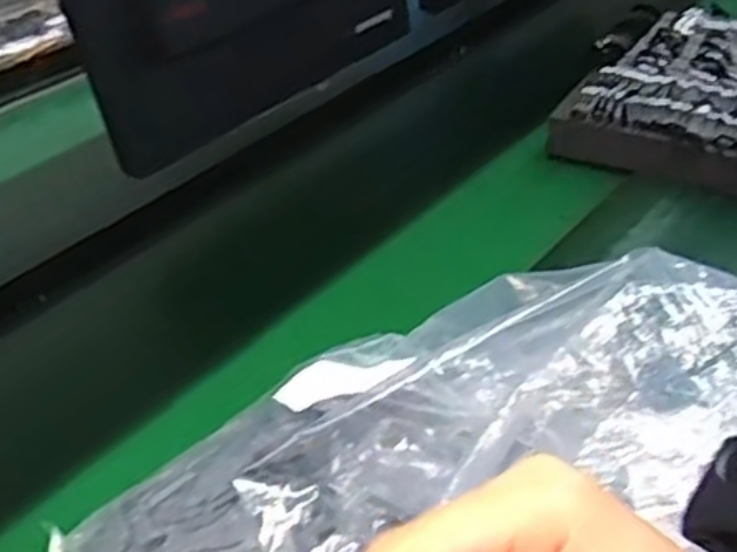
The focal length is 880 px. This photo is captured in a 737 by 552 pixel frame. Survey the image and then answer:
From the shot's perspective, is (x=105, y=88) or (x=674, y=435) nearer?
(x=674, y=435)

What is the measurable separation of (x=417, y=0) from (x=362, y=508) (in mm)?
697

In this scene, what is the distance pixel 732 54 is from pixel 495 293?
0.523 m

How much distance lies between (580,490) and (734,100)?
692 millimetres

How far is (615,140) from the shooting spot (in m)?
0.763

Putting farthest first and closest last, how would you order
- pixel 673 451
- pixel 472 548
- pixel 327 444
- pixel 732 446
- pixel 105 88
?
pixel 105 88 > pixel 327 444 > pixel 673 451 > pixel 732 446 > pixel 472 548

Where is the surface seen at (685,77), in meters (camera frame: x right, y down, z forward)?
(0.300, -0.188, 0.821)

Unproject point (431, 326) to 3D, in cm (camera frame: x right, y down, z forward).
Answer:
(3.7, 3.0, 51.5)

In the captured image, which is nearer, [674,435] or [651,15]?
[674,435]

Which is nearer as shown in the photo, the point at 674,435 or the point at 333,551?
the point at 674,435

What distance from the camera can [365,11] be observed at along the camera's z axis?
0.925 m

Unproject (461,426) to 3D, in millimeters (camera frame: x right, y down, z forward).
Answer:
(55, 88, 508)

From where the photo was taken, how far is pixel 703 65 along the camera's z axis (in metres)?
0.836

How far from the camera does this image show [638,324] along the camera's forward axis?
340 mm

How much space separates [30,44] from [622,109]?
2.317 ft

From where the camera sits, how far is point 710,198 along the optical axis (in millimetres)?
724

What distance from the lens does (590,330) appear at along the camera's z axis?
345 mm

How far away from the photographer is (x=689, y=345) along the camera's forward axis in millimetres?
335

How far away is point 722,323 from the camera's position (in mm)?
339

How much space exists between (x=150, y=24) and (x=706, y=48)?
52.0 cm

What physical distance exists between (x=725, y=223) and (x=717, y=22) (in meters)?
0.309

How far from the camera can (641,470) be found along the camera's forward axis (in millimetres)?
315

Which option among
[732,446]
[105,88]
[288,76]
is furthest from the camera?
[288,76]
